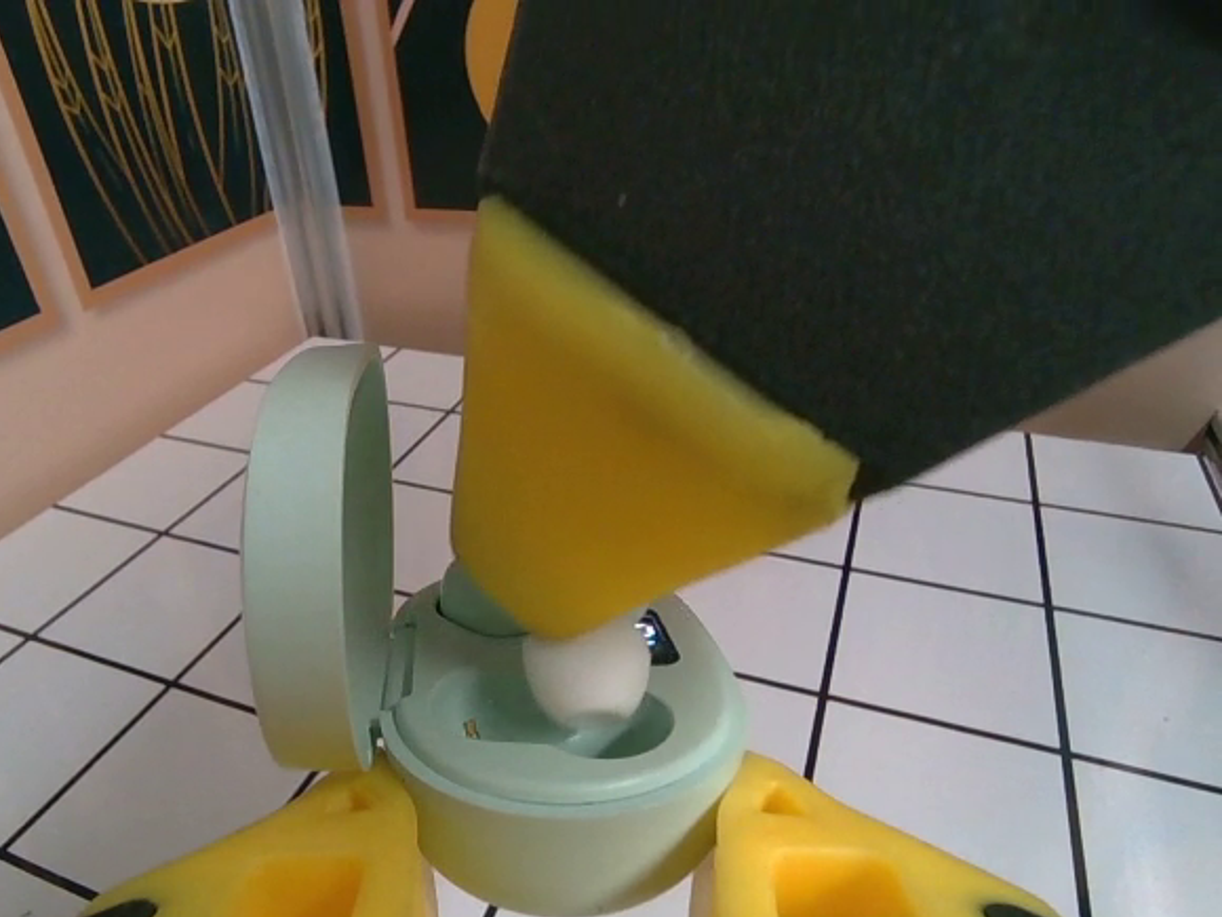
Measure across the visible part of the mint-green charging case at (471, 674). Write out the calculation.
Actual span ≈ 5.4 cm
Edge pixels: (246, 489), (698, 862)
Apparent span = √((698 - 246)² + (862 - 489)²) = 586 px
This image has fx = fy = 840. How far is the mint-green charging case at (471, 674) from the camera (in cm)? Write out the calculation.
Distance from the camera = focal length × actual span / apparent span = 840 × 5.4 / 586 = 7.7 cm
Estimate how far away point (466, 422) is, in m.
0.07
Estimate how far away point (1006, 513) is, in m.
0.49
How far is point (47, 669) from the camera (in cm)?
42.6
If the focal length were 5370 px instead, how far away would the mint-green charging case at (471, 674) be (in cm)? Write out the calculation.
Distance from the camera = focal length × actual span / apparent span = 5370 × 5.4 / 586 = 49.5 cm
